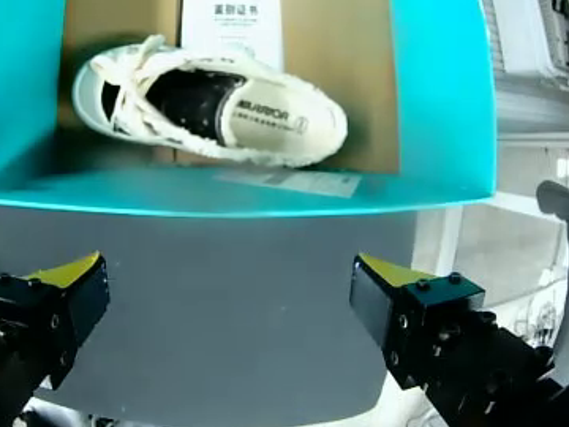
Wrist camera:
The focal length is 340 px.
By what amount is the teal shoebox seen at (8, 54) deeper than pixel (372, 317)? In centimetres, please. Depth-wise, the teal shoebox seen at (8, 54) exceeds pixel (372, 317) by 7.3 cm.
Depth estimate for pixel (117, 307), please. In centimetres, please. From the lens, pixel (117, 307) is about 35.7 cm away.
I'd like to know the distance between pixel (487, 38) and the teal shoebox seen at (8, 54). In centimetres, please. The 3D distance between pixel (487, 38) and the teal shoebox seen at (8, 54) comes to 39.8 cm.
In terms of distance to the camera, which is greater: pixel (487, 38) or pixel (307, 407)? Between pixel (487, 38) and pixel (307, 407), the object deeper in the scene is pixel (307, 407).
Straight-line distance, pixel (117, 345) to pixel (307, 407)? In centimetres, please. Pixel (307, 407) lies at a distance from pixel (117, 345) of about 27.8 cm.
Can you tell how far pixel (399, 171) is from the camera? In centimetres, please. Pixel (399, 171) sits 36.6 cm from the camera.
Please tell me the depth of pixel (147, 320) as seen from the camera. In centimetres, please. From the look of it, pixel (147, 320) is 36.6 cm from the camera.
